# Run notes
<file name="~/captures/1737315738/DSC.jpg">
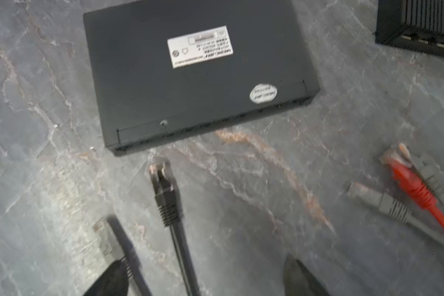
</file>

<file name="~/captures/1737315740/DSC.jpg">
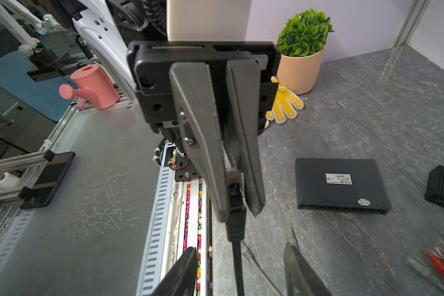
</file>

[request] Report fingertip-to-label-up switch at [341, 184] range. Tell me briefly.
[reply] That's about 13.1in.
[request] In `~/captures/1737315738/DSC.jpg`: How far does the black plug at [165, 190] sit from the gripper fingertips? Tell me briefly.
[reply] The black plug at [165, 190] is 3.5in away.
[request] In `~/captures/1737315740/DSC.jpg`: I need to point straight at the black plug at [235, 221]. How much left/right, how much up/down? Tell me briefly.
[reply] Shift it 0.1in left and 0.2in up.
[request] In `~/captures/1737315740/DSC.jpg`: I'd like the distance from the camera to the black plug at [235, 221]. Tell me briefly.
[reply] 4.2in or so.
